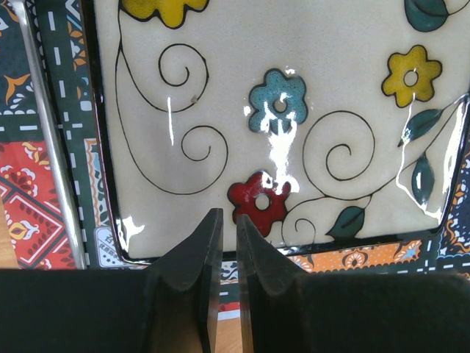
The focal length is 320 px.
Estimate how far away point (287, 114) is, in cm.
17.9
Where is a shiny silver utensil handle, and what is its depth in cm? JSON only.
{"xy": [39, 80], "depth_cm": 15.5}
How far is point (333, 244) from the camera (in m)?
0.198
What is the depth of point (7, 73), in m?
0.158
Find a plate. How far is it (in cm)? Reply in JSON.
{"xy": [285, 107], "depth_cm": 17.7}
